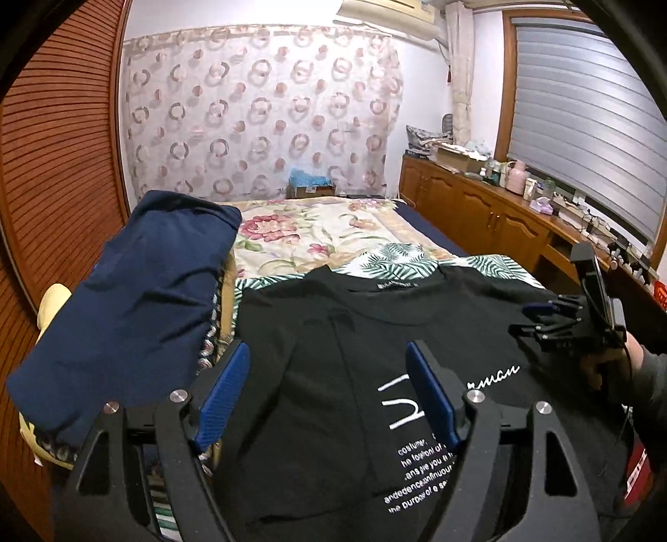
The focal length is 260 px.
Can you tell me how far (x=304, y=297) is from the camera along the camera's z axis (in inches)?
11.63

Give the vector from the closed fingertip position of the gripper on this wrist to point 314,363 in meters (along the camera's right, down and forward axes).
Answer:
(-0.012, 0.037, 0.094)

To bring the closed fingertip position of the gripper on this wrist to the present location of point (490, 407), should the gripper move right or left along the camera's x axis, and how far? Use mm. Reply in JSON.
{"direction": "right", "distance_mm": 53}

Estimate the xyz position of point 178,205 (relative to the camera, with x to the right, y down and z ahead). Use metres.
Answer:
(-0.175, -0.090, 0.256)

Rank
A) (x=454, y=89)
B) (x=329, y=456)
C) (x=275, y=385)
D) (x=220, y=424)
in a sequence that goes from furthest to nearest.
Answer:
(x=454, y=89) > (x=275, y=385) > (x=329, y=456) > (x=220, y=424)

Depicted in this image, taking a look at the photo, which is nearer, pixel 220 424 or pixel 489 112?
pixel 220 424

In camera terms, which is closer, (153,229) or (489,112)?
(153,229)

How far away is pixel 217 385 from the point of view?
81mm

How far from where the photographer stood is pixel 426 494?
0.131 metres

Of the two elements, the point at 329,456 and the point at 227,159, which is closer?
the point at 329,456

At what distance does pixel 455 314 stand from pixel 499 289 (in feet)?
0.372

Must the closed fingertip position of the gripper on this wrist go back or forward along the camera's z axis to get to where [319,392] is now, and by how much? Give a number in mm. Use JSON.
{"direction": "forward", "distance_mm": 70}

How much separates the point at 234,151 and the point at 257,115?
316 millimetres

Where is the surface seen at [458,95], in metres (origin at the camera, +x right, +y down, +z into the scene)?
(1.098, -1.579, 1.559)

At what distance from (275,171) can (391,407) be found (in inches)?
77.78

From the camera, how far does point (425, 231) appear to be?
1.211 meters

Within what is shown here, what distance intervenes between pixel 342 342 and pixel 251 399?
106mm

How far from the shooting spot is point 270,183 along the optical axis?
1.895m

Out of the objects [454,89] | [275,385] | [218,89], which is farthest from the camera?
[454,89]

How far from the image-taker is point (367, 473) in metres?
0.146

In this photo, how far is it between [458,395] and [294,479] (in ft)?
0.445

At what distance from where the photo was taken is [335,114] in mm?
1712

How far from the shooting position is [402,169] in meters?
2.127

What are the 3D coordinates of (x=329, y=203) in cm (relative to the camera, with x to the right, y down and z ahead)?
(0.4, -42.4, 135.0)

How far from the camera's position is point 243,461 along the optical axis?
0.475 feet

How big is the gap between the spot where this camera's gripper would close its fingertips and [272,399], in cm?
9.1

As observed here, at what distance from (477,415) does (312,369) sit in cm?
17.1
